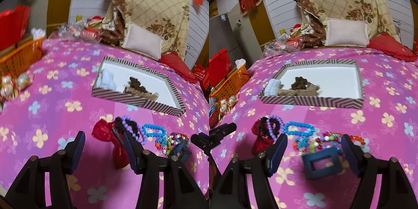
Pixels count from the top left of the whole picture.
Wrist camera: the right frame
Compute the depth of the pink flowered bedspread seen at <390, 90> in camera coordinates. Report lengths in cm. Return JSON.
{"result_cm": 24.9}
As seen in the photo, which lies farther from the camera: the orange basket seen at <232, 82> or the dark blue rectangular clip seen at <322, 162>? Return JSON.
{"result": "orange basket"}
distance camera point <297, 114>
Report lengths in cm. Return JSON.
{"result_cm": 26.1}
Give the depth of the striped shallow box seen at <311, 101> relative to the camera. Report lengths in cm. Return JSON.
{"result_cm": 25.2}
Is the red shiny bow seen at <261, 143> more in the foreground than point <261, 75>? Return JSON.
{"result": true}
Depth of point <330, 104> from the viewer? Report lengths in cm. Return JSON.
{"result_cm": 24.4}
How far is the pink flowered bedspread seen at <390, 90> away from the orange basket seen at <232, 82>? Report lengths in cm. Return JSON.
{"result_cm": 77.5}
